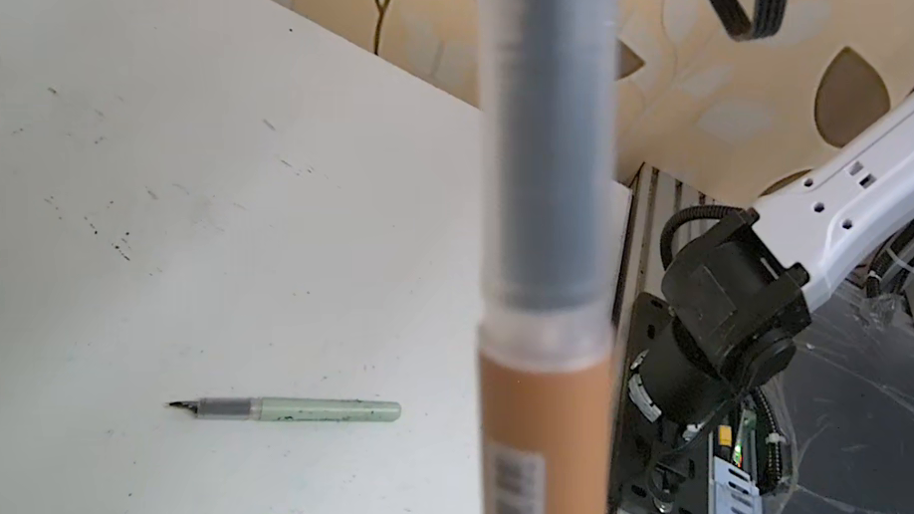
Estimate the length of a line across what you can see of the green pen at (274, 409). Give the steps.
True size ≈ 11.9 cm
Opposite edges: (181, 409), (400, 409)
Size in pixels = 400 - 181 = 219 px
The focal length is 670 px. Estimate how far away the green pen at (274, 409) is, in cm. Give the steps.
Depth = focal length · true size / size in pixels = 670 · 11.9 / 219 = 36.4 cm
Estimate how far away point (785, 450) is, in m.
0.522
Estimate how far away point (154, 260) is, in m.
0.413
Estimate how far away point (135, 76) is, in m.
0.514
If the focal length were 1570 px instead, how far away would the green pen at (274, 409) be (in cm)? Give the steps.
Depth = focal length · true size / size in pixels = 1570 · 11.9 / 219 = 85.3 cm
